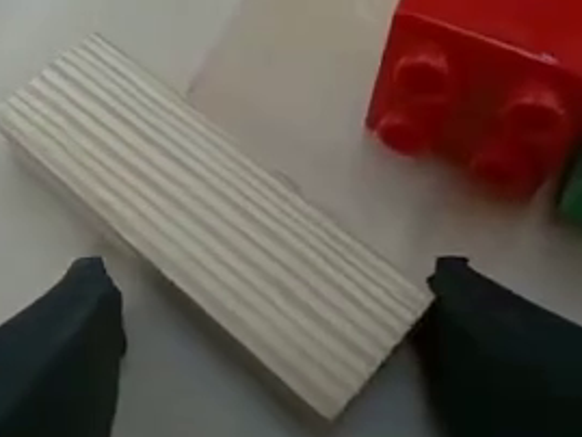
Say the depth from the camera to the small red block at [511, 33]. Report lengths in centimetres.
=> 9.7 cm.
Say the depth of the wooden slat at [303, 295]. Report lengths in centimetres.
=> 10.1 cm.
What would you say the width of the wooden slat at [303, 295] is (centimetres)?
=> 2.1 cm.
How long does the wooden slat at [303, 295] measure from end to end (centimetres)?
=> 7.0 cm.
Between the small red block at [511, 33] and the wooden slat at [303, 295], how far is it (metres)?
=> 0.047 m.
